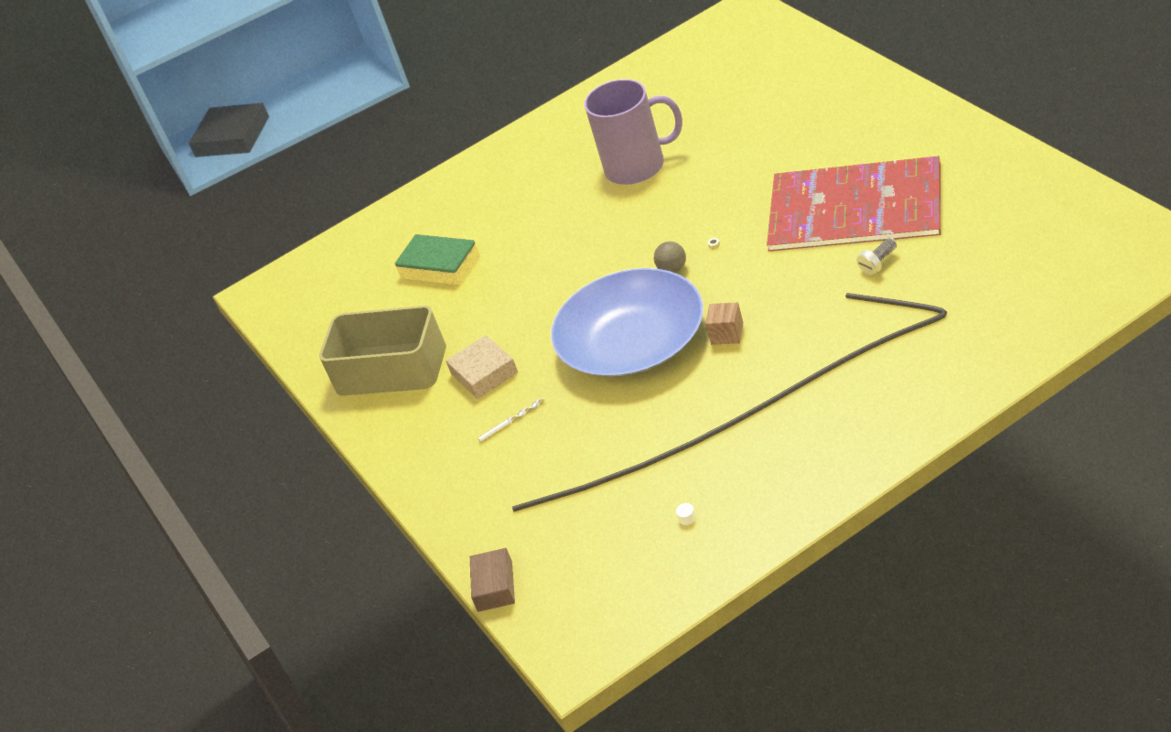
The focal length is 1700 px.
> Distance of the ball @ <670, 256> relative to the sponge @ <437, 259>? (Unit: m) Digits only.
0.31
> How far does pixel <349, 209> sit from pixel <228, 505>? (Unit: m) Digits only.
0.81
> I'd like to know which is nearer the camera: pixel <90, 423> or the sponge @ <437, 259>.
sponge @ <437, 259>
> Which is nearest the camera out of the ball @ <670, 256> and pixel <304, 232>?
ball @ <670, 256>
